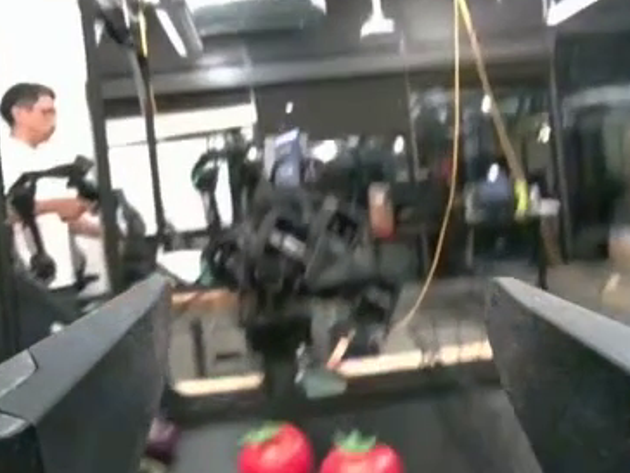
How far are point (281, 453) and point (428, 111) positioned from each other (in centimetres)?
436.1

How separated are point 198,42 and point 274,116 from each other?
832 millimetres

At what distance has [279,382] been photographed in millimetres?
771

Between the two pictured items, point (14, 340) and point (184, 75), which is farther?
point (184, 75)

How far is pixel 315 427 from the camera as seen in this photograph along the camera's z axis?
70.2 cm

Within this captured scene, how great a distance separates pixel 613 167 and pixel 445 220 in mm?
1575

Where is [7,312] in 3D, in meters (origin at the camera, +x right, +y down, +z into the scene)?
(-0.400, 0.099, 0.717)

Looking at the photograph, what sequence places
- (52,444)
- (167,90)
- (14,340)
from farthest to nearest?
(167,90), (14,340), (52,444)

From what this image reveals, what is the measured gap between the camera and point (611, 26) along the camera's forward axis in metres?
4.767

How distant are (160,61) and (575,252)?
3.809m

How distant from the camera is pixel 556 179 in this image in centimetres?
480.0

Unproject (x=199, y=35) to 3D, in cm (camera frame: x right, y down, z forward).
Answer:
(-91.5, -159.7, 436.4)

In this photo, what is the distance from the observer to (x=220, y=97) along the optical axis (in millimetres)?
4443

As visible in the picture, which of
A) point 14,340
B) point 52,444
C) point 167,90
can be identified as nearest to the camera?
point 52,444

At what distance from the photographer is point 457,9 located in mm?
4598

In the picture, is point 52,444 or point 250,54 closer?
point 52,444

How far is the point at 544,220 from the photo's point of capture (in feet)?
15.337

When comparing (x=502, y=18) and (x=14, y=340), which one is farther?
(x=502, y=18)

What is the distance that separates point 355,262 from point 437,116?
425.5 cm

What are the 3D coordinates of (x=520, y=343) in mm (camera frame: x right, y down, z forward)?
(34, 18, 96)

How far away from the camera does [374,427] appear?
68.9 cm

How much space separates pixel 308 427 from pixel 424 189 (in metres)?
4.062

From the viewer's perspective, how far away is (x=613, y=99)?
189.44 inches
